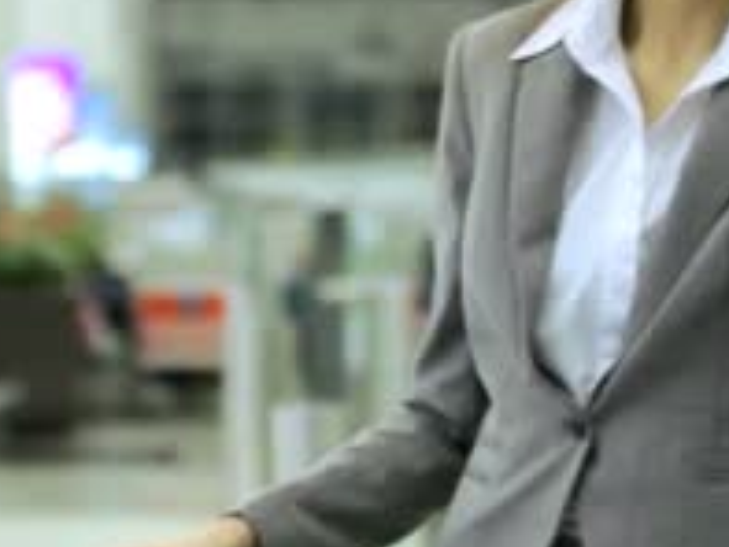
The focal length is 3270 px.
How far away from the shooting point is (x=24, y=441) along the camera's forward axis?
17441 millimetres

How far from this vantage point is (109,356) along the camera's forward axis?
19.2 metres

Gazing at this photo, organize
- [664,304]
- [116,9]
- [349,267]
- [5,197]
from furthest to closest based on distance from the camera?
[116,9] > [5,197] > [349,267] > [664,304]

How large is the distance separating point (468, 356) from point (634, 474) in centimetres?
34

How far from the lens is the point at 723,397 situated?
227 centimetres

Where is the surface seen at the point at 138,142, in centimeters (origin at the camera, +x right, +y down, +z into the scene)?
(-351, -204, 5068)

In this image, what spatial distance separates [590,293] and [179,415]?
17.4 m

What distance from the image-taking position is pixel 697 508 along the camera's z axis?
7.40ft

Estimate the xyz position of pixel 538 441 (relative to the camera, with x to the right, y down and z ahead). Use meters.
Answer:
(0.12, 0.12, 2.33)

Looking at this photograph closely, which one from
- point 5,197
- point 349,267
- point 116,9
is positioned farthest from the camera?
point 116,9

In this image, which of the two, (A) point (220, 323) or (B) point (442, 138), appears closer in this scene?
(B) point (442, 138)

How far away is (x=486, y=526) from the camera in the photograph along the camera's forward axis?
235 cm

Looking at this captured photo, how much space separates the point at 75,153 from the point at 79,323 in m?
18.0

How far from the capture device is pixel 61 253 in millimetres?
18143

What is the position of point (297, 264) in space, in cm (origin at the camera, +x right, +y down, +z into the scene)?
(-22, -3, 1062)

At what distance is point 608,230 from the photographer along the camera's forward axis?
2.35 m

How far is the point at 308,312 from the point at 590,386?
6497mm

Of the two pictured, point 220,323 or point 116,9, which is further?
point 116,9

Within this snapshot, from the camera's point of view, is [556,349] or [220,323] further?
[220,323]

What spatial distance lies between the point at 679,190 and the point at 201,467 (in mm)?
13759

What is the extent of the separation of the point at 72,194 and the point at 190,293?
5.69ft

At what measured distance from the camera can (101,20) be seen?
48.2 meters

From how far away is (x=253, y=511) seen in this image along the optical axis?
2.59m
